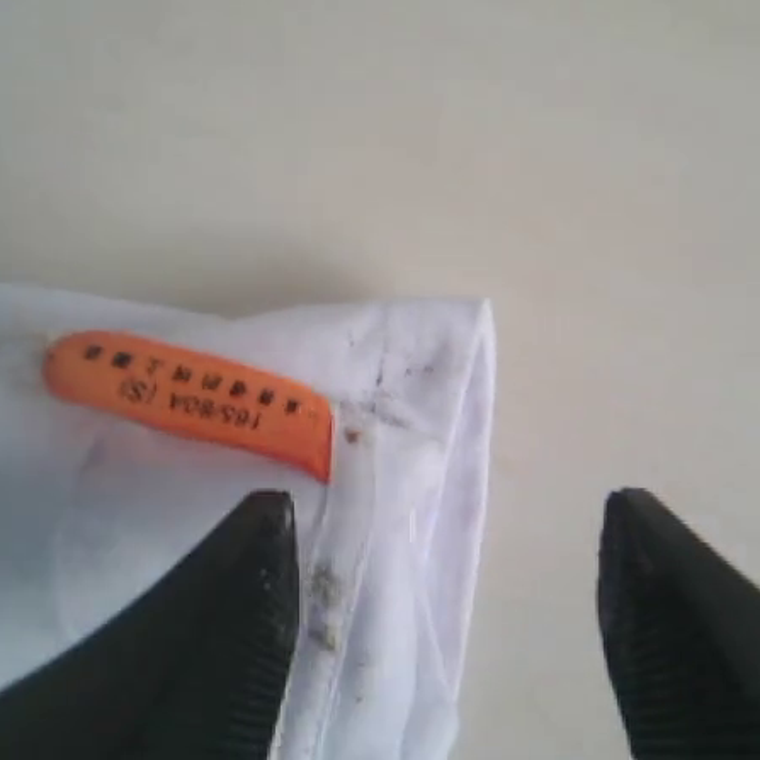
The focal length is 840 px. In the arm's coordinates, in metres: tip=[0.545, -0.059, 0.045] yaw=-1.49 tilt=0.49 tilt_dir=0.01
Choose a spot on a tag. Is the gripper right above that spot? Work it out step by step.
Tag: at (194, 400)
Where the gripper would land: (435, 513)
Gap right in the image ≈ -0.045 m
Gap up in the image ≈ 0.023 m
Image right, in the arm's axes = (cos(yaw), sin(yaw)) = (cos(-1.49), sin(-1.49)) = (0.081, -0.997)
Image up, in the arm's axes = (-sin(yaw), cos(yaw)) = (0.997, 0.081)
Move = gap right × image right + gap up × image up = -0.045 × (0.081, -0.997) + 0.023 × (0.997, 0.081) = (0.019, 0.047) m
Goal = tip + move = (0.545, -0.059) + (0.019, 0.047) = (0.564, -0.012) m
Distance to move = √(0.019² + 0.047²) = 0.051 m
Lined up (within 0.02 m)? 0.051 ≥ 0.02, so no
